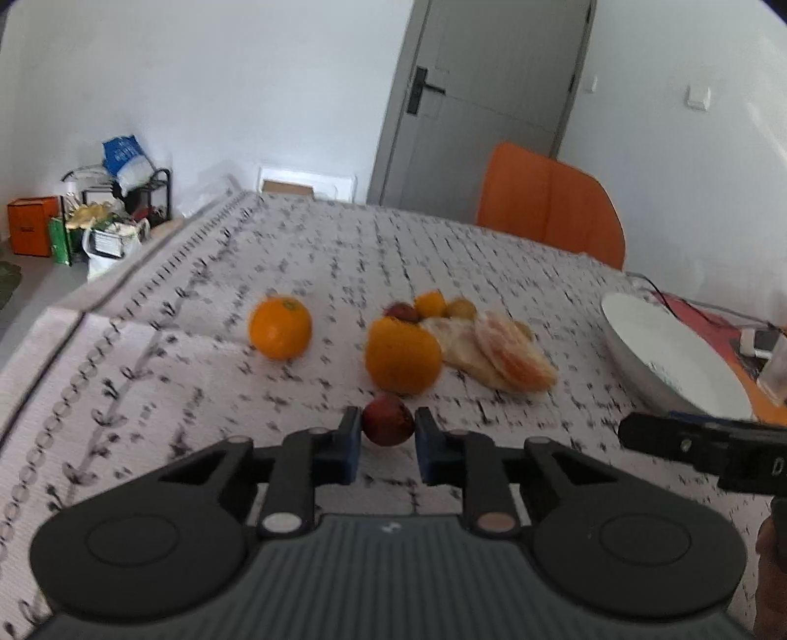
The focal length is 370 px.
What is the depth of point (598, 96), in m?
1.230
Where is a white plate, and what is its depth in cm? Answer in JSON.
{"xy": [665, 361], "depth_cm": 31.7}
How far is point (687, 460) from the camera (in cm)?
10.6
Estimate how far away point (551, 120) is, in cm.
150.0
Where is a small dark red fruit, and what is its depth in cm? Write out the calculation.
Position in the image: (386, 421)
Edges: (372, 400), (401, 443)
Apparent size = sqrt((401 - 372)^2 + (443 - 400)^2) = 52 px
Real size: about 2.0 cm
Depth = focal length * real size / apparent size = 370 * 2.0 / 52 = 14.2 cm
